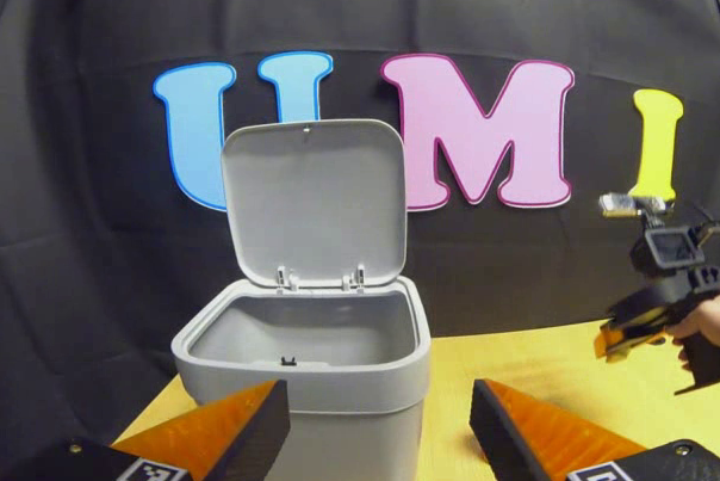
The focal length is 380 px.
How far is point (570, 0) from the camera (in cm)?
54.5
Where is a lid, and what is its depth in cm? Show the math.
Pixel: (312, 172)
Endpoints: (227, 206), (405, 200)
Size in the image = sqrt((405 - 227)**2 + (206 - 200)**2) = 178 px
True size ~ 19.6 cm
Distance = focal length * true size / size in the image = 380 * 19.6 / 178 = 41.8 cm
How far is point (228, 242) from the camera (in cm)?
70.5
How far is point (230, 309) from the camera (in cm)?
38.8
